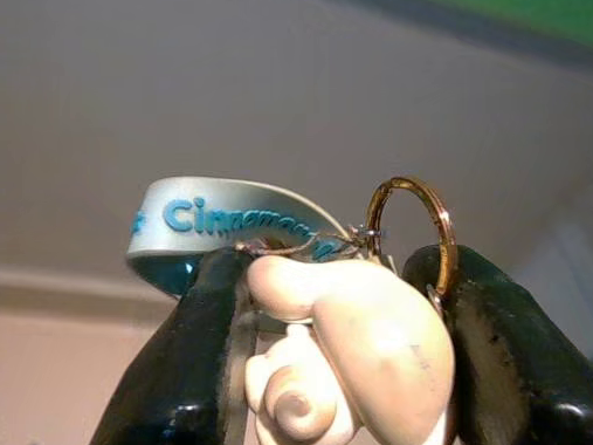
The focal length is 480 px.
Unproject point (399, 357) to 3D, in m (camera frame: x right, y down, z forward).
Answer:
(0.015, 0.019, 0.067)

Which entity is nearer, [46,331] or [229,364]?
[229,364]

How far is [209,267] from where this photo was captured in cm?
8.5

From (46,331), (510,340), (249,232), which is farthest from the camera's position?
(46,331)

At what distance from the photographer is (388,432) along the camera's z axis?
6.8 cm

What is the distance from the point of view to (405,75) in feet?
1.636

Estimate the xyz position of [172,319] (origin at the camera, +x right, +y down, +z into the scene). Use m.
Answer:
(-0.019, 0.015, 0.073)

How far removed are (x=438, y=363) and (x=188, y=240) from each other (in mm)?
59

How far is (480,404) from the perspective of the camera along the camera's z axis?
67 mm

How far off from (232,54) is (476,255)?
0.453 metres

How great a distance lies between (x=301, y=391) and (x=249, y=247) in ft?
0.128

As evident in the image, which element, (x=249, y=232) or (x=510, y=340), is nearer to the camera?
(x=510, y=340)

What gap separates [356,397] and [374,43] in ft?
1.499

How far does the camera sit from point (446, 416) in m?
0.071

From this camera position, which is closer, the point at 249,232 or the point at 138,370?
the point at 138,370

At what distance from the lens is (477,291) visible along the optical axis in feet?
0.238

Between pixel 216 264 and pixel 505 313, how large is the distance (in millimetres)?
48

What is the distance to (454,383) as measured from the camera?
0.075 m

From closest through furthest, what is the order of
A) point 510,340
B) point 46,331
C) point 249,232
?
point 510,340, point 249,232, point 46,331

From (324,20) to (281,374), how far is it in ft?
1.454

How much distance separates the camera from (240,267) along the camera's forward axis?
0.274 feet

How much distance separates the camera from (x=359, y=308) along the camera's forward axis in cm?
7.3

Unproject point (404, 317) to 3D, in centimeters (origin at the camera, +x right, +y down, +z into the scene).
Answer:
(1.6, 1.4, 7.1)
